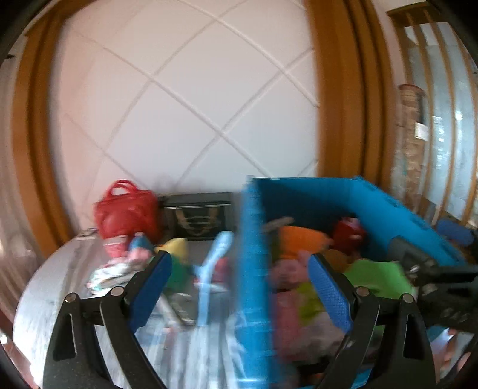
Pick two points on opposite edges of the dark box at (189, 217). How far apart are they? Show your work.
Actual size ≈ 28.2 cm
Endpoints: (165, 219), (233, 214)
Size in pixels = √((233 - 165)² + (219 - 214)²) = 68 px
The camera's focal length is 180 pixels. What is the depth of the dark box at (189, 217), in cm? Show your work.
Depth = focal length · actual size / size in pixels = 180 · 28.2 / 68 = 74.6 cm
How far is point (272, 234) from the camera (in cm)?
56.4
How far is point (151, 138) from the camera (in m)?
0.719
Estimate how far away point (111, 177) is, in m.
0.755
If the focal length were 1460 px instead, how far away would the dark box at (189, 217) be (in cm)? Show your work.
Depth = focal length · actual size / size in pixels = 1460 · 28.2 / 68 = 605.5 cm
